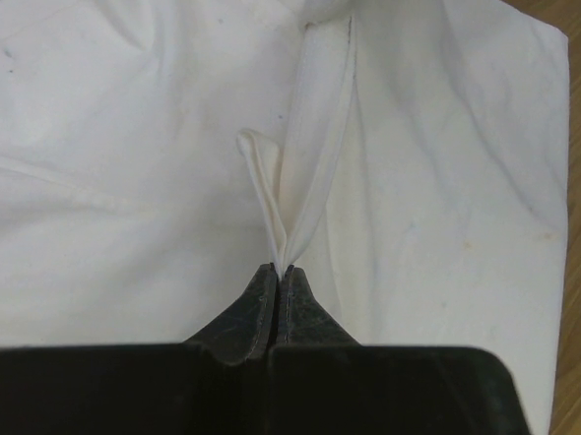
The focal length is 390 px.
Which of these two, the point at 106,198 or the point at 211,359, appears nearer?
the point at 211,359

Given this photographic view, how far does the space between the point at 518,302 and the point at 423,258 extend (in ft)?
0.245

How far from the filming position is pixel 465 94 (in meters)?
0.257

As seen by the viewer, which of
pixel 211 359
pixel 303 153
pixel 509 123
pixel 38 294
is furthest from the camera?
pixel 509 123

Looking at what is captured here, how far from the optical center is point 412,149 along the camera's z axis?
0.240 meters

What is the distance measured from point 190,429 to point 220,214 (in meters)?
0.187

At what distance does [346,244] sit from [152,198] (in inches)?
4.40

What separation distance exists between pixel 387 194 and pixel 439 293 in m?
0.068

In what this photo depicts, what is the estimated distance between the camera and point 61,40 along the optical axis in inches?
8.84

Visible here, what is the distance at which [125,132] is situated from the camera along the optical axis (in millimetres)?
223

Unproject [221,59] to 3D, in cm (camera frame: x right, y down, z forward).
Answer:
(-4.2, -9.7, 24.0)

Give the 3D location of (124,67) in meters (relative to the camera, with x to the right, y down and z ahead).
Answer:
(-0.097, -0.088, 0.229)

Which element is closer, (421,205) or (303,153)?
(303,153)

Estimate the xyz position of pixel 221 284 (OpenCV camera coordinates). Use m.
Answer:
(-0.038, 0.037, 0.212)

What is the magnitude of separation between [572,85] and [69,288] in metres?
0.369

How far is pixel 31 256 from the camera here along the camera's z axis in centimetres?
20.4

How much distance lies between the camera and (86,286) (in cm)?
20.6

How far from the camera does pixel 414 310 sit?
0.224 meters

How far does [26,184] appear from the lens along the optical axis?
0.686 ft

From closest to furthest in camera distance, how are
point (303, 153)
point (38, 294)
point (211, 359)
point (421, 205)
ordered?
point (211, 359), point (303, 153), point (38, 294), point (421, 205)

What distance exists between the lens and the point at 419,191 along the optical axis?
237 millimetres

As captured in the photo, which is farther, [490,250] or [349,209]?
[490,250]

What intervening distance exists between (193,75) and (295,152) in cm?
11.6
